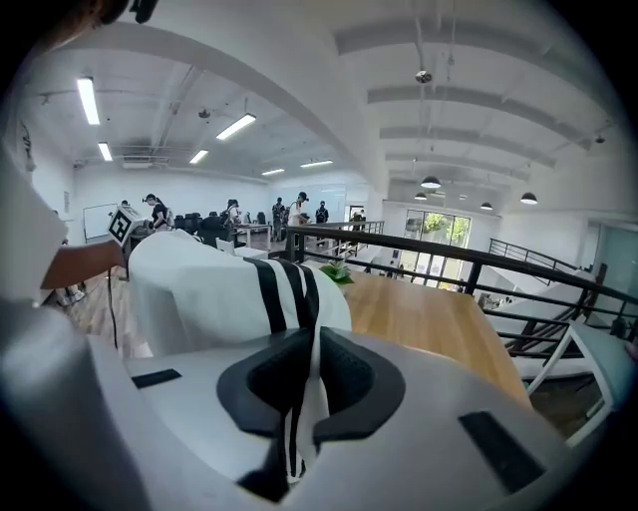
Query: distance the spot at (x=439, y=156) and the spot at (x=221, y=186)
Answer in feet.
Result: approx. 28.3 ft
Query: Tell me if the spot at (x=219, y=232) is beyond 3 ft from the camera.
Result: yes
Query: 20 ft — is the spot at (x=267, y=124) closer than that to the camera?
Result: yes
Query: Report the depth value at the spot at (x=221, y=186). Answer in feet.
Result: approx. 19.2 ft
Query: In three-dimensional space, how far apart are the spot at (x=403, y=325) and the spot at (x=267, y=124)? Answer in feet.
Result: approx. 16.9 ft
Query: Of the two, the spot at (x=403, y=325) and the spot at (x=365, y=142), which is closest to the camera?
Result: the spot at (x=403, y=325)
